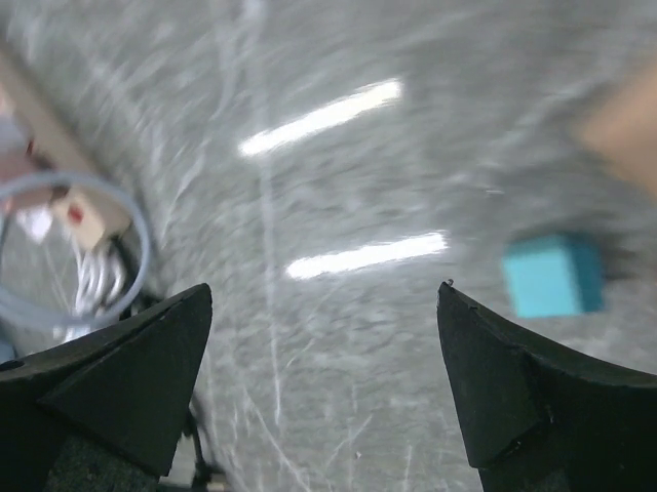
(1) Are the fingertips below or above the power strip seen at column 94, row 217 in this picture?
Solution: Below
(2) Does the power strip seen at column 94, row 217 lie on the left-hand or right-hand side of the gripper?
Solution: Left
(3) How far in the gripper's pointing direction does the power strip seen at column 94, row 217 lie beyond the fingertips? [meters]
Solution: ~0.153 m
